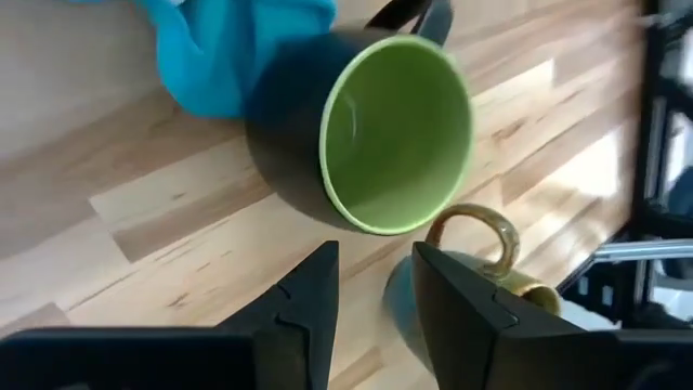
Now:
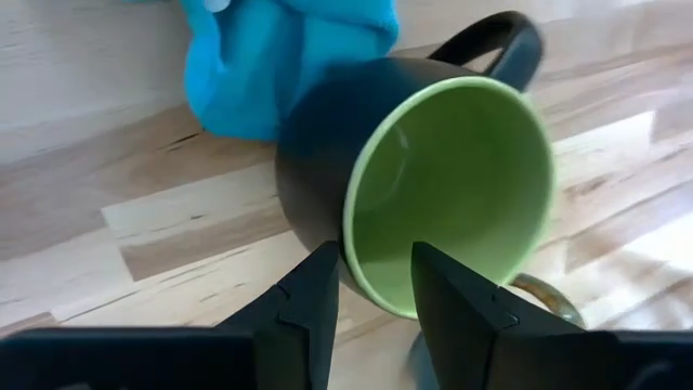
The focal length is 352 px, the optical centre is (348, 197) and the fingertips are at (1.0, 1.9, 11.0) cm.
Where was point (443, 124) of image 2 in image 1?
[384, 84]
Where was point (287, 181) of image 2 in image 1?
[261, 147]
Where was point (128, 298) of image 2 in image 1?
[126, 280]
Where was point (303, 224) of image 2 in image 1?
[285, 186]
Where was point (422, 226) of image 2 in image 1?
[380, 174]
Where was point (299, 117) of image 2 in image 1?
[261, 93]
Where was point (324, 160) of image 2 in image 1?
[294, 126]
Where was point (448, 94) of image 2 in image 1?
[381, 54]
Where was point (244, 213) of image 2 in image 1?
[221, 188]
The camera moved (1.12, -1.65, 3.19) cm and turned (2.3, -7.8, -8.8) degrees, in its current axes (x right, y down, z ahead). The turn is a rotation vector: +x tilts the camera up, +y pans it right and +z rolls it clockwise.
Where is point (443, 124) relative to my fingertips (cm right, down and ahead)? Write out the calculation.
In image 1: (384, 84)
Lens distortion: small
With the camera's turn undone = (384, 84) rotated by (-2.3, 7.8, 8.8) degrees = (449, 107)
Parallax in y = 107 − 124 = -17 px
Pixels from centre = 107 − 197 = -90 px
Depth = (focal length × move down − pixels from centre × move ahead) ÷ parallax = (352 × (-1.65) − (-90) × 3.19) ÷ (-17) = (-580.8 − (-287.1)) ÷ (-17) = -293.7 ÷ (-17) = 17.3 cm
Right of the camera = (x − centre x) × depth ÷ focal length = (443 − 348) × 17.3 ÷ 352 = 4.7 cm
Down from the camera = (y − centre y) × depth ÷ focal length = (124 − 197) × 17.3 ÷ 352 = -3.6 cm
From the fingertips = (right, down, depth) − fingertips = (4.7, -3.6, 17.3) − (1.0, 1.9, 11.0) = (3.7, -5.5, 6.3) cm
Between the fingers? no
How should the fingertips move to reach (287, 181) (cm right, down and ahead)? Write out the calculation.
In image 1: (261, 147)
Lens distortion: small
With the camera's turn undone = (261, 147) rotated by (-2.3, 7.8, 8.8) degrees = (318, 154)
Parallax in x = 318 − 287 = 31 px
Pixels from centre = 318 − 348 = -30 px
Depth = (focal length × move right − pixels from centre × move ahead) ÷ parallax = (352 × 1.12 − (-30) × 3.19) ÷ 31 = (394.24 − (-95.7)) ÷ 31 = 489.94 ÷ 31 = 15.8 cm
Right of the camera = (x − centre x) × depth ÷ focal length = (287 − 348) × 15.8 ÷ 352 = -2.7 cm
Down from the camera = (y − centre y) × depth ÷ focal length = (181 − 197) × 15.8 ÷ 352 = -0.7 cm
From the fingertips = (right, down, depth) − fingertips = (-2.7, -0.7, 15.8) − (1.0, 1.9, 11.0) = (-3.7, -2.6, 4.8) cm
Between the fingers? no
